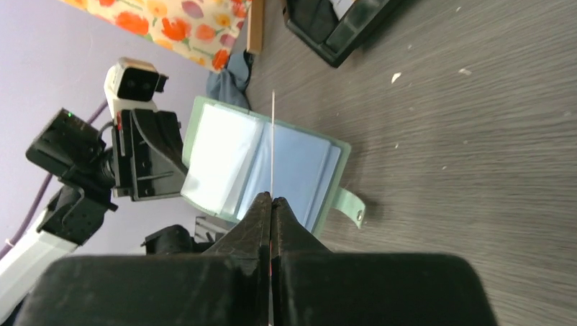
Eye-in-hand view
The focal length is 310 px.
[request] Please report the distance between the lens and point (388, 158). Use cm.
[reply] 27.9
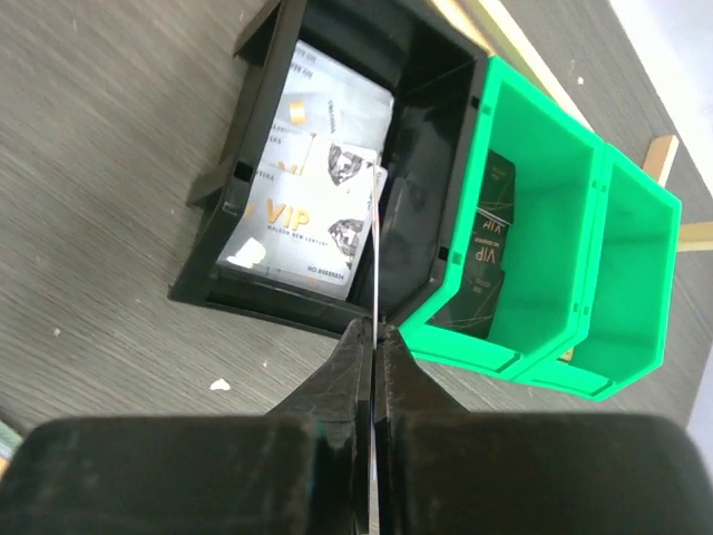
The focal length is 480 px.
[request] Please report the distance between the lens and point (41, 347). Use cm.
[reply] 22.8
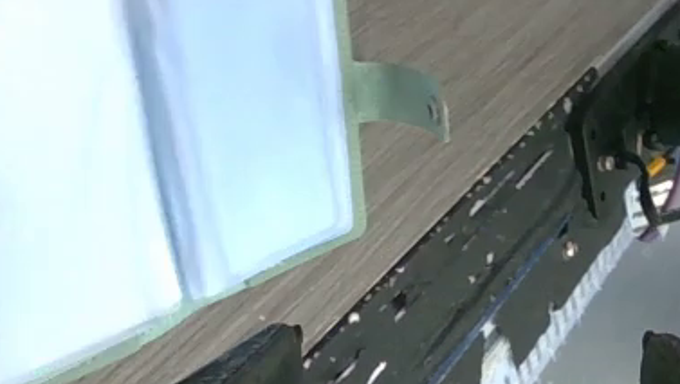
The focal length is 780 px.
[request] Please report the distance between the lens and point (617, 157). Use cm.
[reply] 43.8
